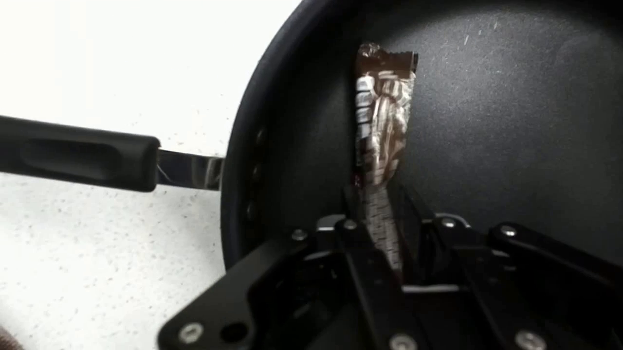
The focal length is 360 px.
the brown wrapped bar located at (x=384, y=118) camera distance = 19.4 cm.
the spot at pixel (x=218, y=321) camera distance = 8.3 cm.
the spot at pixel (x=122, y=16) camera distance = 22.8 cm.
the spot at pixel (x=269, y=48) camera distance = 16.2 cm.
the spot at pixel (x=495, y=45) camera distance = 19.9 cm.
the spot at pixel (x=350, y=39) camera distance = 19.6 cm.
